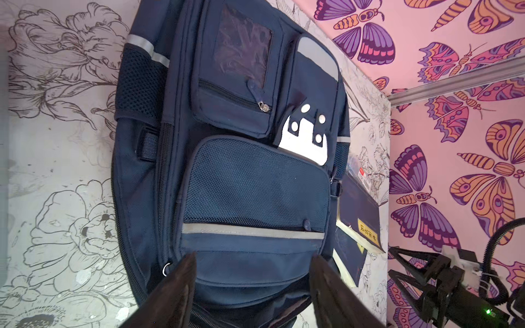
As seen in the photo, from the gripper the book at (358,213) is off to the right.
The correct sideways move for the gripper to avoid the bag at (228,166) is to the right.
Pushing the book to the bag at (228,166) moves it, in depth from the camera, closer
